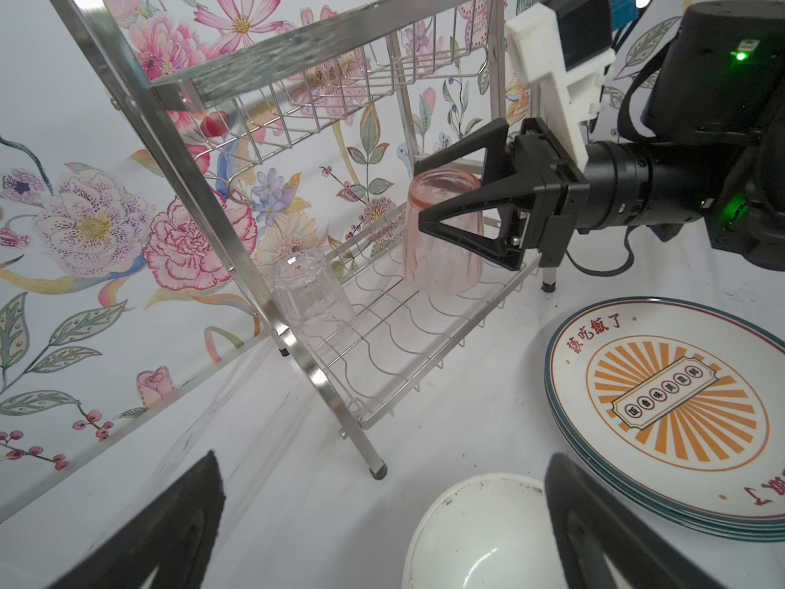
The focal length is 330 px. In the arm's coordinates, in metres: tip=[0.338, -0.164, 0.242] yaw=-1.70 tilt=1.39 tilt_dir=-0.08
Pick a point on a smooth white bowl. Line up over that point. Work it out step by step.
Smooth white bowl: pixel (473, 531)
Spot straight below the gripper: below the picture
Offset right in the picture ~ 0.019 m
Offset up in the picture ~ 0.040 m
Picture right, in the arm's axes = (cos(yaw), sin(yaw)) = (cos(-1.70), sin(-1.70)) = (-0.129, -0.992)
Picture up, in the arm's axes = (-sin(yaw), cos(yaw)) = (0.992, -0.129)
Move = offset right * picture right + offset up * picture up = 0.019 * (-0.129, -0.992) + 0.040 * (0.992, -0.129) = (0.037, -0.024) m
Target = tip + move = (0.338, -0.164) + (0.037, -0.024) = (0.375, -0.188) m
Distance to move = sqrt(0.037**2 + (-0.024)**2) = 0.044 m
Lined up before the move (within 0.02 m)? 0.044 >= 0.02, so no
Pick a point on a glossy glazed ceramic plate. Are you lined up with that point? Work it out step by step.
Glossy glazed ceramic plate: pixel (682, 408)
Spot straight below the gripper: below the picture
Offset right in the picture ~ 0.212 m
Offset up in the picture ~ 0.120 m
Picture right, in the arm's axes = (cos(yaw), sin(yaw)) = (cos(-1.70), sin(-1.70)) = (-0.129, -0.992)
Picture up, in the arm's axes = (-sin(yaw), cos(yaw)) = (0.992, -0.129)
Move = offset right * picture right + offset up * picture up = 0.212 * (-0.129, -0.992) + 0.120 * (0.992, -0.129) = (0.092, -0.226) m
Target = tip + move = (0.338, -0.164) + (0.092, -0.226) = (0.430, -0.390) m
Distance to move = sqrt(0.092**2 + (-0.226)**2) = 0.244 m
Lined up (within 0.02 m)? 0.244 >= 0.02, so no
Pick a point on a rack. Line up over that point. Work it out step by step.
Rack: pixel (206, 204)
Spot straight below the gripper: below the picture
Offset right in the picture ~ -0.102 m
Offset up in the picture ~ 0.149 m
Picture right, in the arm's axes = (cos(yaw), sin(yaw)) = (cos(-1.70), sin(-1.70)) = (-0.129, -0.992)
Picture up, in the arm's axes = (-sin(yaw), cos(yaw)) = (0.992, -0.129)
Move = offset right * picture right + offset up * picture up = -0.102 * (-0.129, -0.992) + 0.149 * (0.992, -0.129) = (0.161, 0.082) m
Target = tip + move = (0.338, -0.164) + (0.161, 0.082) = (0.499, -0.082) m
Distance to move = sqrt(0.161**2 + 0.082**2) = 0.181 m
Lined up before the move (within 0.02 m)? 0.181 >= 0.02, so no
